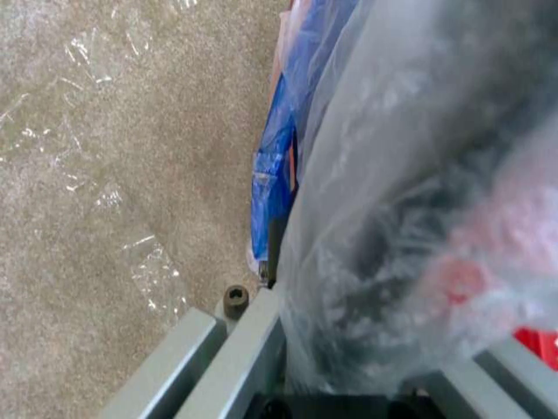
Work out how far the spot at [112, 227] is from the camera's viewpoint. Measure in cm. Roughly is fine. About 29cm
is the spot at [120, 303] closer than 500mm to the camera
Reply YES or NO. YES
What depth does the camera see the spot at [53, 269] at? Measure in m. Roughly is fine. About 0.29m
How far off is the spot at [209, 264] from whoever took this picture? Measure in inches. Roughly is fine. About 12in
